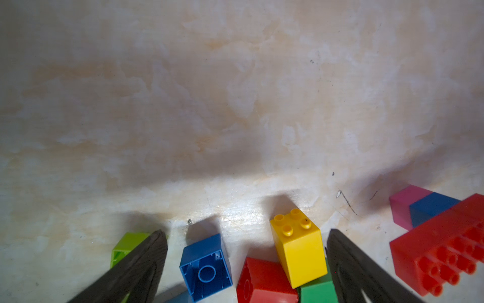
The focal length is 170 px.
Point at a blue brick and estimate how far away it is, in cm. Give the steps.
Position in the image: (436, 203)
Edge pixels: (426, 196), (437, 215)
Apparent span = sqrt((437 - 426)**2 + (215 - 196)**2) = 22 px
True span ~ 2.0 cm
Depth = focal length * true span / apparent span = 170 * 2.0 / 22 = 15.5 cm
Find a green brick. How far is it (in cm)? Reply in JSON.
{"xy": [316, 292], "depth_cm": 13.7}
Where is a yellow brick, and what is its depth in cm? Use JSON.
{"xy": [296, 235], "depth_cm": 13.1}
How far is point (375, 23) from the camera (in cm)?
15.6
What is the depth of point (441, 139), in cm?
18.7
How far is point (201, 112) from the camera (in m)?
0.135
